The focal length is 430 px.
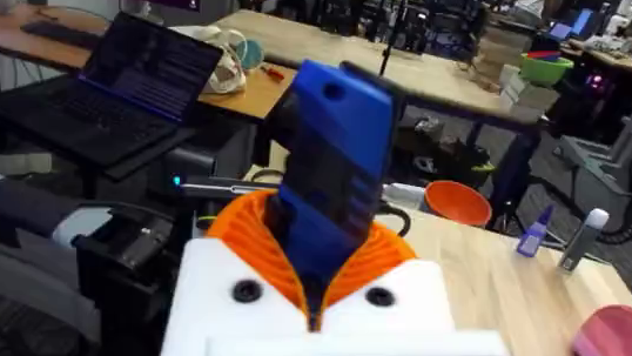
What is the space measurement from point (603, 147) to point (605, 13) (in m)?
1.888

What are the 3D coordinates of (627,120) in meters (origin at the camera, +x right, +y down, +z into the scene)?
(2.450, -0.455, 3.478)

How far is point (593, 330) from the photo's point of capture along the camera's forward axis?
2.151 feet

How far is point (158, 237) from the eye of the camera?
1.225 ft

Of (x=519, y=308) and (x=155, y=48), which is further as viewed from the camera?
(x=155, y=48)

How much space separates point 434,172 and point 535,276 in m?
1.893

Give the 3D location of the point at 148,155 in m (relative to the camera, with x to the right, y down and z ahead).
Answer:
(-0.330, -0.044, 0.832)

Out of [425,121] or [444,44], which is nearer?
[425,121]

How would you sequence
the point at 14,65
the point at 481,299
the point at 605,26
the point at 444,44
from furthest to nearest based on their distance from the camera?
the point at 444,44
the point at 605,26
the point at 14,65
the point at 481,299

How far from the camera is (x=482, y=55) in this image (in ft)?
8.003

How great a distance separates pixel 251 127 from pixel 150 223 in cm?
146.4

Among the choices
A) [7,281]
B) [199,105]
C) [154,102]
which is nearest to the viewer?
[7,281]

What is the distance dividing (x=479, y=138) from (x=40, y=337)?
3.359 metres

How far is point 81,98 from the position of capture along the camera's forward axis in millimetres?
942

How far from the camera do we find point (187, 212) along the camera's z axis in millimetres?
287

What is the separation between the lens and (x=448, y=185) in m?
1.048

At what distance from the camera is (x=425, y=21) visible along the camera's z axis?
266.8 centimetres

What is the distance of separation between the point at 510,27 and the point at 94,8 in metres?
2.289

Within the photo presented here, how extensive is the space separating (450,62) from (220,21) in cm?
146.3

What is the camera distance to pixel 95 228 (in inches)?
14.46

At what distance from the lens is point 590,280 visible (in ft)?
2.822

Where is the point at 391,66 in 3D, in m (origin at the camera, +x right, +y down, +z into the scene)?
(0.419, -0.622, 2.398)

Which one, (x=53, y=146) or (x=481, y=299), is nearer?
(x=481, y=299)
